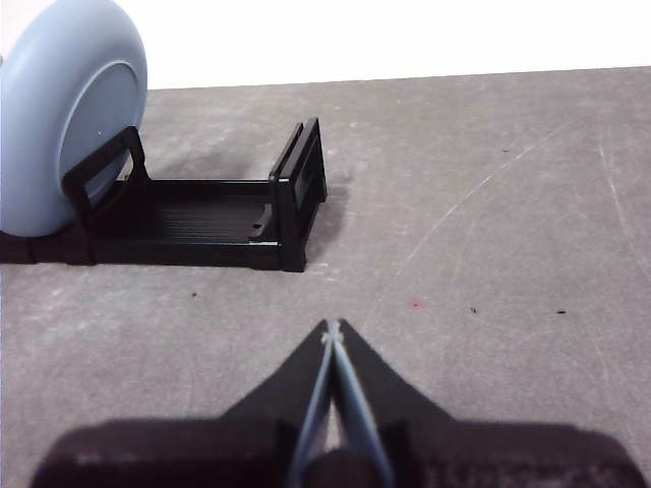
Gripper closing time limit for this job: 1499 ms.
<question>What's the distance to the rack @ (194,218) from the camera position?</question>
<answer>42.0 centimetres.</answer>
<question>What distance is pixel (262,33) from the camera at?</question>
<answer>74.3 centimetres.</answer>
<question>Could you tell me how far apart the blue plate @ (66,113) and the rack @ (194,218) really are?</question>
<answer>14.0 centimetres.</answer>
<question>Please tell me whether pixel (252,187) or the blue plate @ (66,113) is farther from the camera.</question>
<answer>Pixel (252,187).</answer>
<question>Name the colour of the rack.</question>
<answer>Black.</answer>
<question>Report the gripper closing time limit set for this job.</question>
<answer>1499 ms.</answer>
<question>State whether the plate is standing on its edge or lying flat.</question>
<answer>Standing on its edge.</answer>
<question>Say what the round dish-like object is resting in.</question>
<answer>The round dish-like object is resting in a rack.</answer>
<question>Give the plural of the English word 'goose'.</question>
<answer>Geese.</answer>
